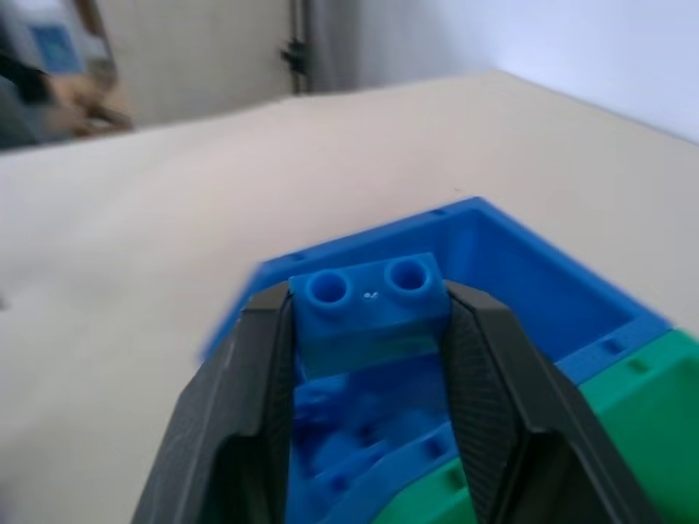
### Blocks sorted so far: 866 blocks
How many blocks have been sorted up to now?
So far, 866 blocks have been sorted.

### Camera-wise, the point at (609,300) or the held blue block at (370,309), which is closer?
held blue block at (370,309)

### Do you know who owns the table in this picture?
I can't tell who owns the table from a photo.

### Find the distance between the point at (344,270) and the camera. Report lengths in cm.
9.2

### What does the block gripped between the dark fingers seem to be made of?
It seems to be made of hard plastic.

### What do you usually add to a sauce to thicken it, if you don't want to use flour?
cornstarch

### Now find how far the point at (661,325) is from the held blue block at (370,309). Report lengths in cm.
13.5

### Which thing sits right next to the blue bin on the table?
a green bin

